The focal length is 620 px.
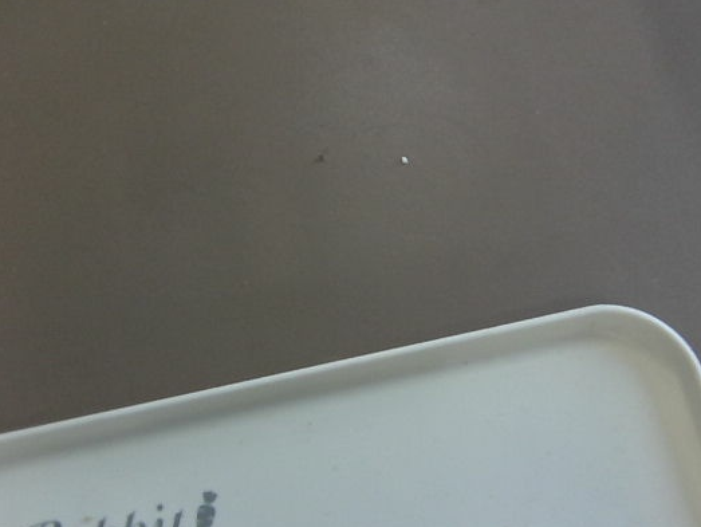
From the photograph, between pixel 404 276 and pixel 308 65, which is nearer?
pixel 404 276

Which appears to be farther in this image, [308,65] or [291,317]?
[308,65]

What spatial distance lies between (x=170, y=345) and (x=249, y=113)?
4.40 inches

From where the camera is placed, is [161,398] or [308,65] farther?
[308,65]

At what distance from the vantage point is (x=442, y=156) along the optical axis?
10.94 inches

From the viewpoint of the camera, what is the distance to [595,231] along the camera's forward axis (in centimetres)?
26.4

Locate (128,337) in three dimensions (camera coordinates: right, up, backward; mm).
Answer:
(-94, -31, -263)

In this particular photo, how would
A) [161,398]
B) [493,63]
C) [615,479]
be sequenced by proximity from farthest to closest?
[493,63] → [161,398] → [615,479]

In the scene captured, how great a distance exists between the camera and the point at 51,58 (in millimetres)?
304

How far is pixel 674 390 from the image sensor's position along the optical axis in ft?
0.787

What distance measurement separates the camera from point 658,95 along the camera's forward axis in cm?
28.0

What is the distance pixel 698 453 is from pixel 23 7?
36.8 cm

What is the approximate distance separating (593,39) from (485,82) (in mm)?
55

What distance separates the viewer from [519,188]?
27.1 cm

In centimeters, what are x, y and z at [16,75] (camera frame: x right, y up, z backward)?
(-16.1, 9.0, -30.3)

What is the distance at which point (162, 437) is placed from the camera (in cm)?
24.9

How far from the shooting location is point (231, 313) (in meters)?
0.264

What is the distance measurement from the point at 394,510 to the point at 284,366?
71mm

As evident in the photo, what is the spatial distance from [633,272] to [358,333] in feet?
0.387

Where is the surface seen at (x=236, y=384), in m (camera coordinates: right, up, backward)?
(-0.046, -0.049, -0.249)

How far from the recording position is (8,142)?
0.293 m

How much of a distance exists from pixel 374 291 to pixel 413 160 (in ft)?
0.207

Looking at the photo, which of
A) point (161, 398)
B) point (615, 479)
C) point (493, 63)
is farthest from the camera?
point (493, 63)
